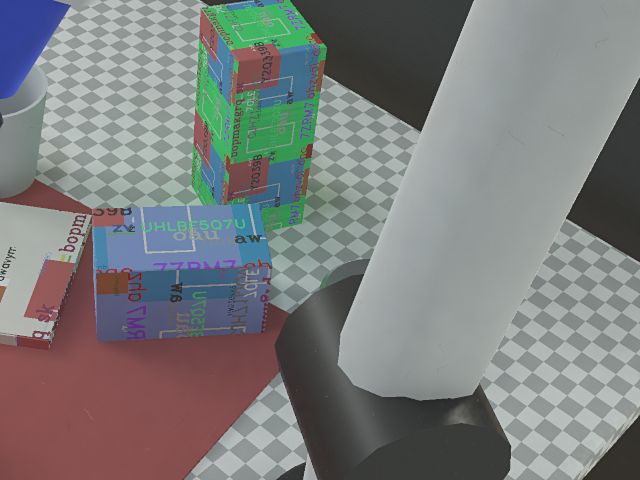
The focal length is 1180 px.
<question>Would you say the spot at column 7, row 167 lies more than 2 metres from where the camera is? Return a boolean.</question>
<answer>false</answer>
<question>Along the viewing direction, how far away is the box seen at column 256, row 108?</question>
<answer>about 0.888 metres</answer>
<question>Does the spot at column 599, row 128 lie beyond 0.26 metres of the camera? Return a boolean.</question>
<answer>true</answer>
<question>distance camera the spot at column 189, row 135</question>
<answer>about 1.068 metres</answer>
<question>What's the z-distance of the spot at column 299, row 199 from the camera?</question>
<answer>about 0.975 metres</answer>
<question>The spot at column 225, row 309 — depth?</question>
<answer>about 0.870 metres</answer>
<question>Guess how far the spot at column 239, row 146 is from the lens.</question>
<answer>about 0.906 metres</answer>
<question>Find the depth of the spot at column 113, row 376.</question>
<answer>about 0.848 metres</answer>
